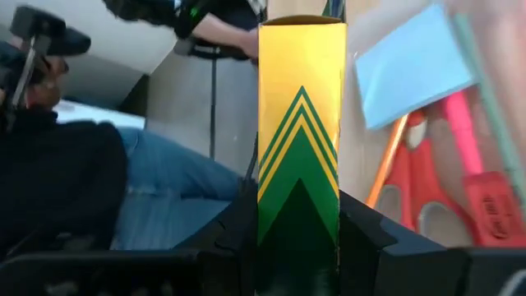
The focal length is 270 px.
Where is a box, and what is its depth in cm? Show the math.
Position in the image: (302, 39)
Edge pixels: (259, 155), (337, 156)
Size in pixels = √((337 − 259)² + (156 − 155)²) = 78 px
True size ≈ 2.2 cm
Distance = focal length × true size ÷ size in pixels = 270 × 2.2 ÷ 78 = 7.6 cm
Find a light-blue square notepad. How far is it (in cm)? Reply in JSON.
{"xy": [412, 69], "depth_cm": 19.4}
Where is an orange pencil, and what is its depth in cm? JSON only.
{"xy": [399, 127], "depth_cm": 20.7}
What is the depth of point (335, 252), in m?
0.08
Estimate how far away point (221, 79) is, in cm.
213.7
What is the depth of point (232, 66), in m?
2.06
